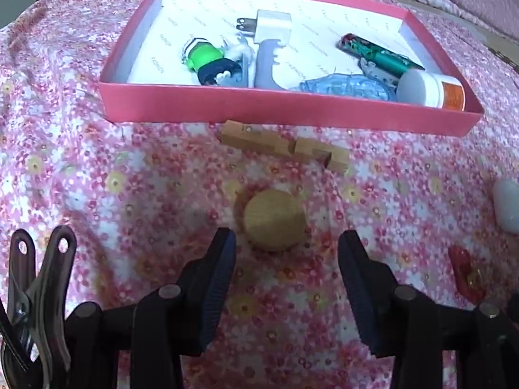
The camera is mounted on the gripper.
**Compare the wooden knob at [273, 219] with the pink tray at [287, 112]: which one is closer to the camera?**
the wooden knob

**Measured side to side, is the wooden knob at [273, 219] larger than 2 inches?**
no

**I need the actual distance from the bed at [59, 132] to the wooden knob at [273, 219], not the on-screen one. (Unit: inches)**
6 inches

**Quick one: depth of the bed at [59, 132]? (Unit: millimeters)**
151 millimeters

